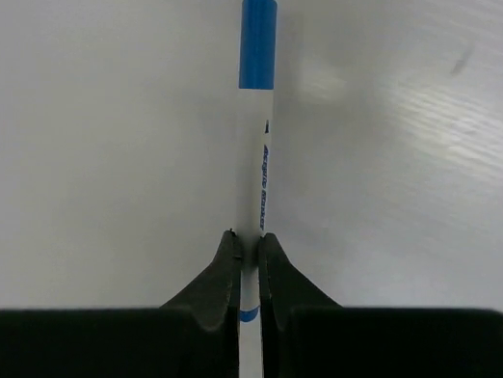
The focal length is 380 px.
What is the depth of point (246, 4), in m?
0.123
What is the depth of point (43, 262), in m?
0.264
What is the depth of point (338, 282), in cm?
21.5
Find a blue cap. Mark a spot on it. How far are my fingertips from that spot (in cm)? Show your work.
Where the fingertips would meet: pixel (251, 241), depth ≈ 14.9 cm
Blue cap: pixel (258, 22), depth ≈ 12.2 cm
Ahead = object depth − fingertip depth = 12.2 − 14.9 = -2.7 cm
Right of the fingertips ≈ 0.3 cm
Down from the fingertips ≈ -7.4 cm
Total distance = √(ahead² + right² + down²) = √((-2.7)² + 0.3² + (-7.4)²) = 7.9 cm
